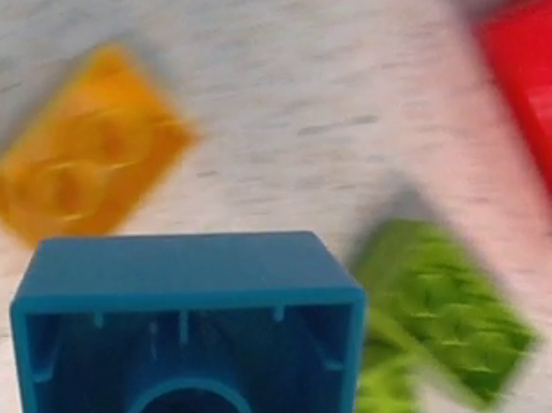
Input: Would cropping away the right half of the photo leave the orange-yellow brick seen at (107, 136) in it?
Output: yes
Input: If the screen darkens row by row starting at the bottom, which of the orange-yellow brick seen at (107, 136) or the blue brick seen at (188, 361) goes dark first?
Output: the blue brick
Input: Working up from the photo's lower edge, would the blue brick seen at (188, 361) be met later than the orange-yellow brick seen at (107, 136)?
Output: no
